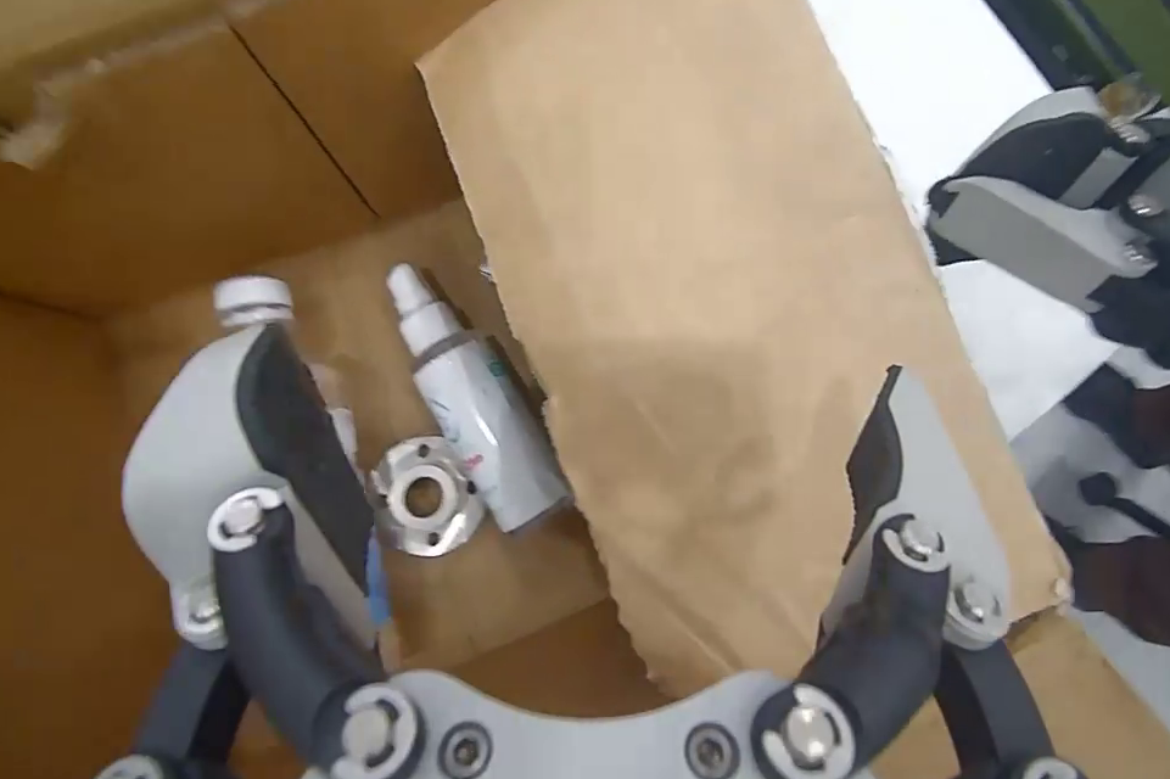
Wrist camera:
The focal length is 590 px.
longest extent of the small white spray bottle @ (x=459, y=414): 136 mm
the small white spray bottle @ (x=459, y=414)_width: 39 mm
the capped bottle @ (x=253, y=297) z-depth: 251 mm
